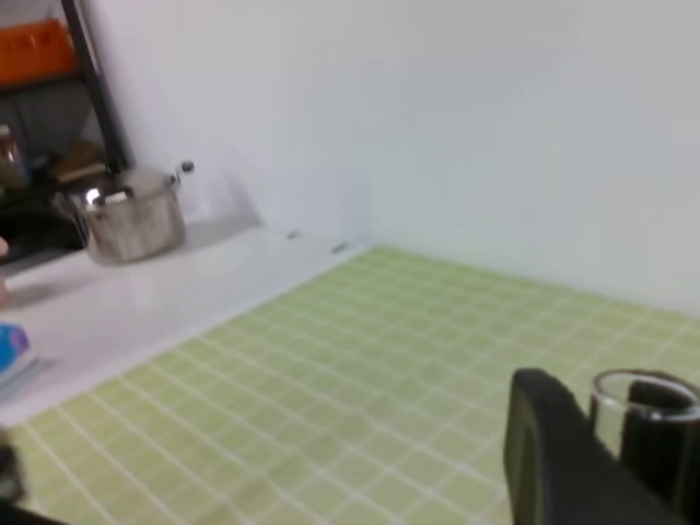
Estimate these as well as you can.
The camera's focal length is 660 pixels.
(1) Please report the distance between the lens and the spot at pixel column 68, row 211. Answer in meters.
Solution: Roughly 1.297 m.
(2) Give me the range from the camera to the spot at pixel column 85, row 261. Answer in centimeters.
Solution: Roughly 132.3 cm.
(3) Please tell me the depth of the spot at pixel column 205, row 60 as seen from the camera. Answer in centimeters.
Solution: Roughly 130.7 cm.
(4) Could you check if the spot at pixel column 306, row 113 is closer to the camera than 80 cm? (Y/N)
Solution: N.
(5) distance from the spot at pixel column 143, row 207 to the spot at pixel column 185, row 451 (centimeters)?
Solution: Roughly 71.8 cm.
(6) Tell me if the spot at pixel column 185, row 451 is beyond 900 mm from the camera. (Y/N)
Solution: N.
